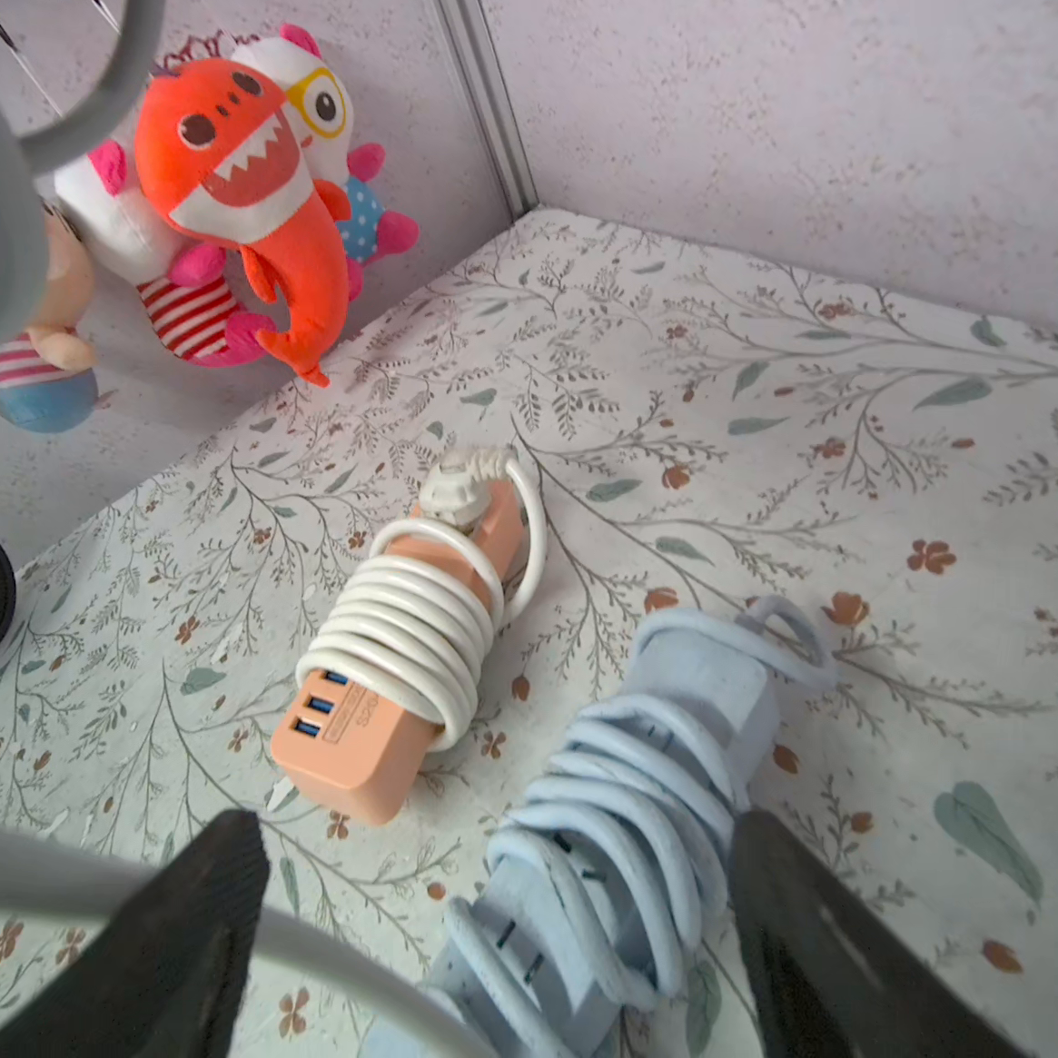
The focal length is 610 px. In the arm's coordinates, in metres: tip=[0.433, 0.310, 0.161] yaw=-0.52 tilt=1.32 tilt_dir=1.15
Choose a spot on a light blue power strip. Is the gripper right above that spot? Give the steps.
Light blue power strip: at (630, 817)
Spot straight below the gripper: (637, 1002)
Offset right in the picture ≈ 0.007 m
Offset up in the picture ≈ 0.038 m
Picture right, in the arm's axes = (cos(yaw), sin(yaw)) = (cos(-0.52), sin(-0.52)) = (0.868, -0.497)
Picture up, in the arm's axes = (-sin(yaw), cos(yaw)) = (0.497, 0.868)
Move = offset right × picture right + offset up × picture up = 0.007 × (0.868, -0.497) + 0.038 × (0.497, 0.868) = (0.025, 0.030) m
Goal = tip + move = (0.433, 0.310) + (0.025, 0.030) = (0.458, 0.340) m
Length of the move = √(0.025² + 0.030²) = 0.039 m
Lined up (within 0.02 m)? 0.039 ≥ 0.02, so no
